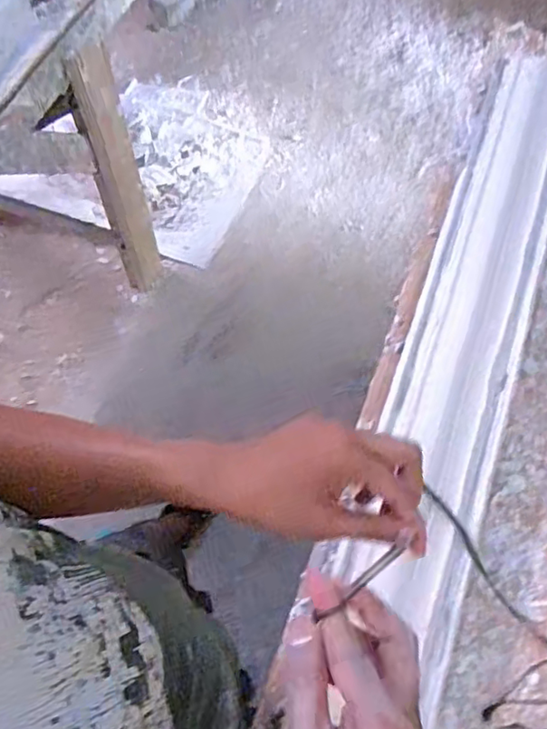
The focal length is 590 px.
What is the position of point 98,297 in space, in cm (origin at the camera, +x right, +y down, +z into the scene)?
(-54.5, -20.7, 183.4)

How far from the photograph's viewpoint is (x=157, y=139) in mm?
2047

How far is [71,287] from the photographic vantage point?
1.849m

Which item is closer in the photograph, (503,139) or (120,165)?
(503,139)

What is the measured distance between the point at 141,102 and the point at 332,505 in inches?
84.32

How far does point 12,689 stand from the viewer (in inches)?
10.10

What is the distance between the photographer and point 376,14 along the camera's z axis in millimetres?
2384

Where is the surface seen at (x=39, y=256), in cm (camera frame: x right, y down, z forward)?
(-73.7, -33.8, 185.5)

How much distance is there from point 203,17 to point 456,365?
2.177 m

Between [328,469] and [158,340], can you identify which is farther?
[158,340]

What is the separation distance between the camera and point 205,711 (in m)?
0.403

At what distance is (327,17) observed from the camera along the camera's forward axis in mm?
2393

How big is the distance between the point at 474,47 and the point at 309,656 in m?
2.459

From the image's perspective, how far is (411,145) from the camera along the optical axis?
2042 mm

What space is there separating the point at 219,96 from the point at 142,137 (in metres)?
0.330

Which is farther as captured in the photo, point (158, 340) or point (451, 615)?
point (158, 340)

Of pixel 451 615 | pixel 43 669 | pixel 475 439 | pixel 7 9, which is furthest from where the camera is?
pixel 7 9

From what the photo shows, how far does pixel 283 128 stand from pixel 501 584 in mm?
1786

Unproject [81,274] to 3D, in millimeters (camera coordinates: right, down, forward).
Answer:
(-606, -281, 1856)

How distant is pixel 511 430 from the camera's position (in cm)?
72.9

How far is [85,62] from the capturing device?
1137mm

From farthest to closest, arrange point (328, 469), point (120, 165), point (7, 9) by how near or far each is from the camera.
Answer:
point (120, 165), point (7, 9), point (328, 469)

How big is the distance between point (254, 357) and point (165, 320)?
0.316 meters
